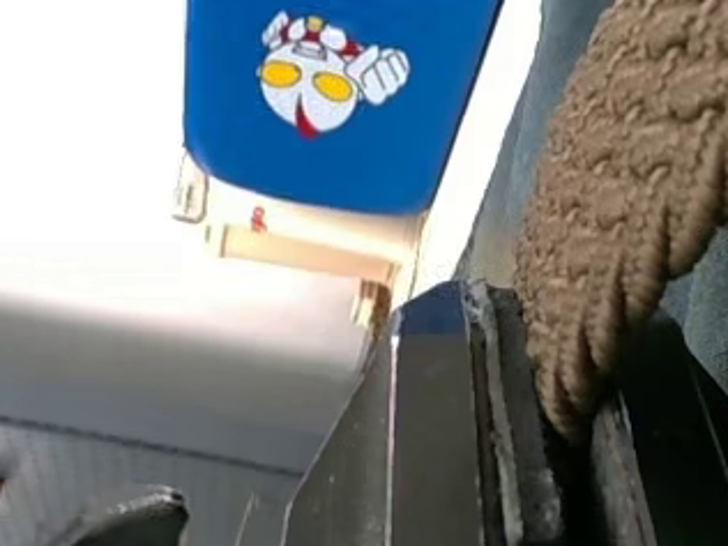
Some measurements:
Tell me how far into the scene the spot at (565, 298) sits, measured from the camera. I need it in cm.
6.9 cm.
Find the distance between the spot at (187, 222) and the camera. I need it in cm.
85.3 cm.
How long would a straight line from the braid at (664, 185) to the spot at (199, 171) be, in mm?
797 mm.
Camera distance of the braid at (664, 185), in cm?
6.1 cm.
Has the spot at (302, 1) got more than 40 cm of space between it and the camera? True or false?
True.
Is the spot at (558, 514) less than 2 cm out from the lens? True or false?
False.
